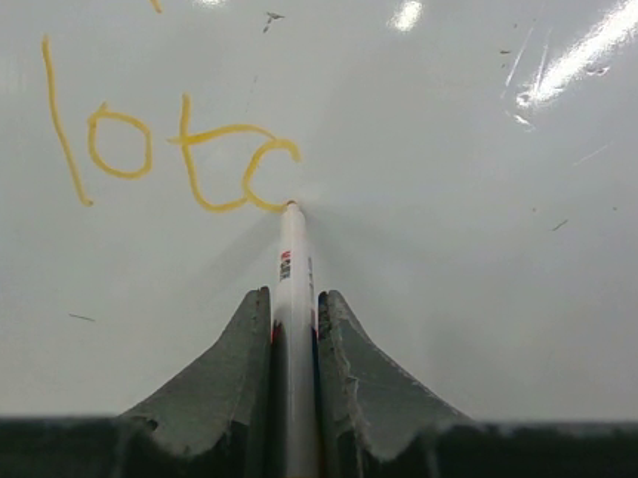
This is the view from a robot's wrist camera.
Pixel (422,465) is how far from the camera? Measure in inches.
1.6 in, roughly.

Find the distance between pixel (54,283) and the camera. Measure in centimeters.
About 24.5 cm from the camera.

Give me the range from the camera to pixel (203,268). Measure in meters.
That's 0.224 m.

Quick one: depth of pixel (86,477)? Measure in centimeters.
Approximately 3.3 cm.

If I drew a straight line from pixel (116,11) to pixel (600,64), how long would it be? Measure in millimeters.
Somewhere around 147 mm.

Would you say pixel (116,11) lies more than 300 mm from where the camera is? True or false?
false

